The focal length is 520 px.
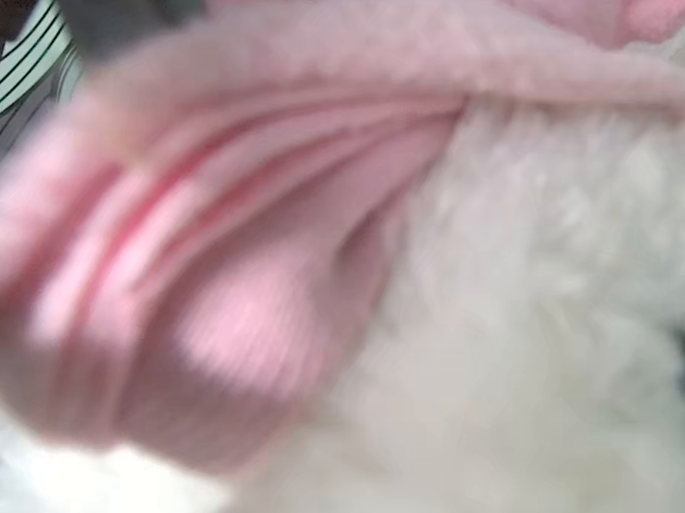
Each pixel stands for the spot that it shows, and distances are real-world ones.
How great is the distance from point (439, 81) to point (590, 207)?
0.070 ft

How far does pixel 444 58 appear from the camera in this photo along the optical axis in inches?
2.20

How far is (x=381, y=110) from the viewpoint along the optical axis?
0.185 feet

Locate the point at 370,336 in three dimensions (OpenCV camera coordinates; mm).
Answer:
(3, 7, 52)

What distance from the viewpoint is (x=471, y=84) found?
0.056 metres

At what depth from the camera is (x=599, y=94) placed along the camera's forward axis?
57mm

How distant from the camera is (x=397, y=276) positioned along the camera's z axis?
0.174 feet

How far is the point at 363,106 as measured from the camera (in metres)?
0.056

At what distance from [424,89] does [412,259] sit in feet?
0.059

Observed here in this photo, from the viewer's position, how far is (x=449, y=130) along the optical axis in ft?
0.186

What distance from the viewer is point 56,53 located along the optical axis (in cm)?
56.8

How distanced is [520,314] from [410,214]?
0.015 metres

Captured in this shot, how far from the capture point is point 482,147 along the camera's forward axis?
0.182 feet

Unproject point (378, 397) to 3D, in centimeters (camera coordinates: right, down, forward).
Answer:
(0.4, 1.2, 5.0)

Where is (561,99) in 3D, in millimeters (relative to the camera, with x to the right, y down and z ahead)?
(26, -18, 57)
